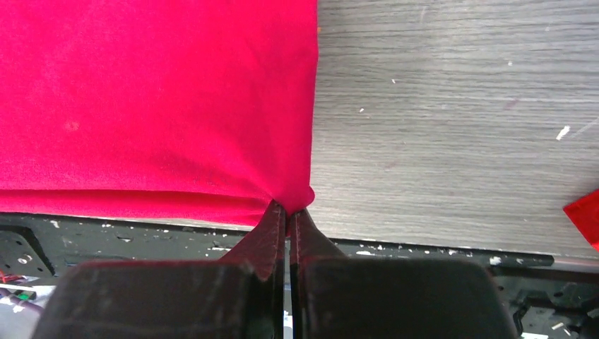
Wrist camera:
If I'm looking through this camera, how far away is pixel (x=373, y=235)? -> approximately 9.2 inches
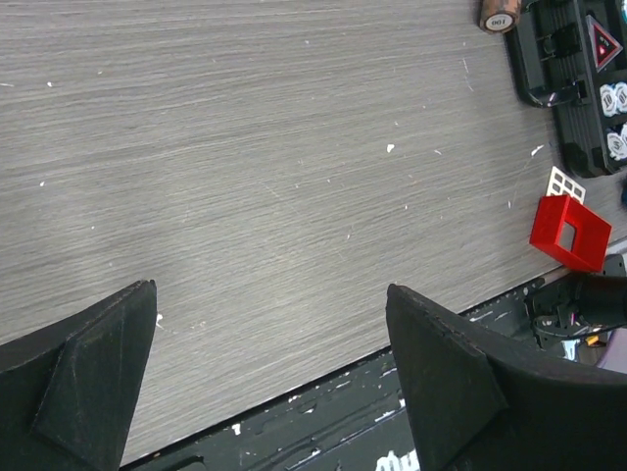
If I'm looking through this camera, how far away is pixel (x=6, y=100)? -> approximately 10.8 inches
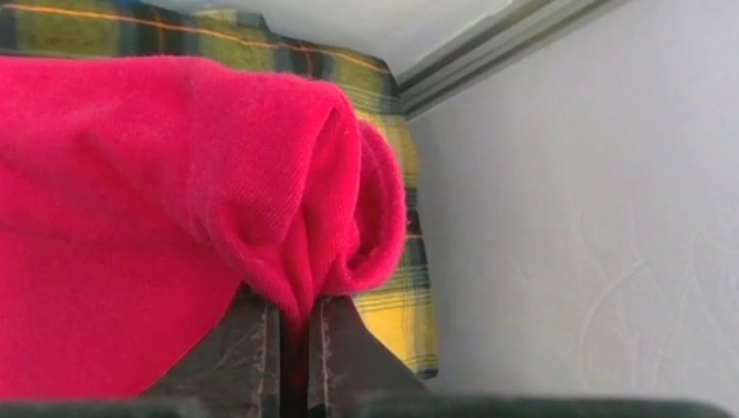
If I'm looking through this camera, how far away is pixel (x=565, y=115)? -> approximately 18.6 inches
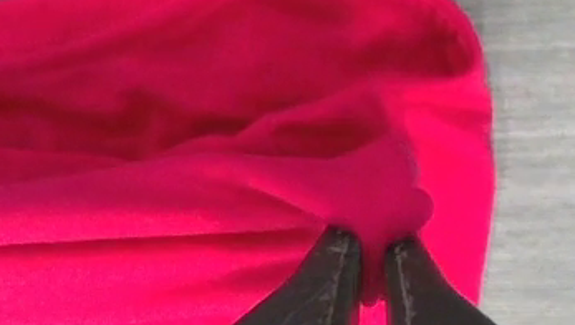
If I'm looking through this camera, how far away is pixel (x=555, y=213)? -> approximately 8.3 inches
